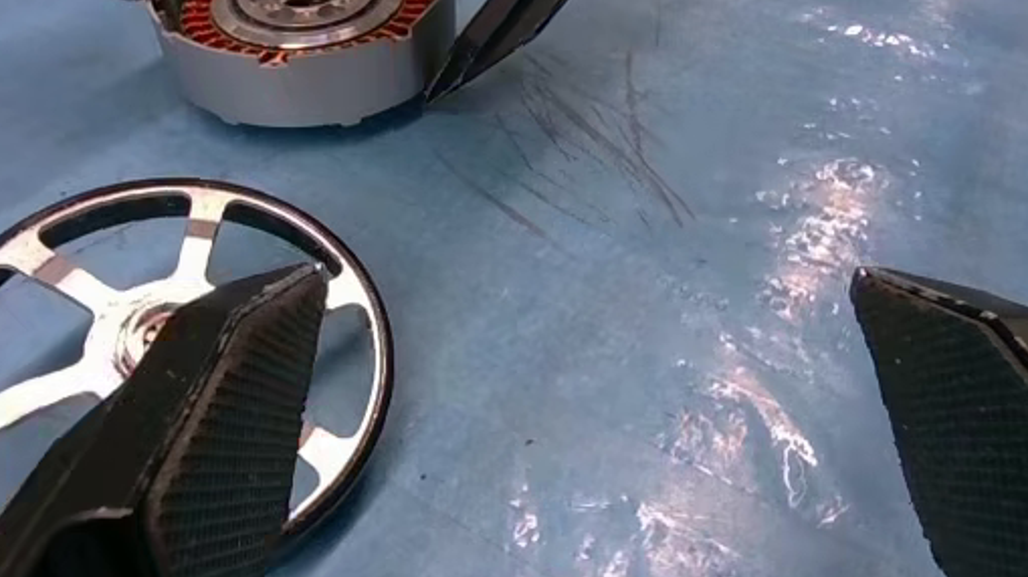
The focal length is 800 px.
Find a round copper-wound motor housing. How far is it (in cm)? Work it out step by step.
Position in the image: (273, 69)
Edge pixels: (157, 30), (453, 16)
Size in the image = sqrt((453 - 157)^2 + (30 - 16)^2) = 296 px
Physical size: about 8.7 cm
Depth = focal length * physical size / size in the image = 800 * 8.7 / 296 = 23.5 cm
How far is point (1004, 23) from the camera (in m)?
0.31
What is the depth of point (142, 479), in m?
0.06
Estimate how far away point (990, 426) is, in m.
0.08
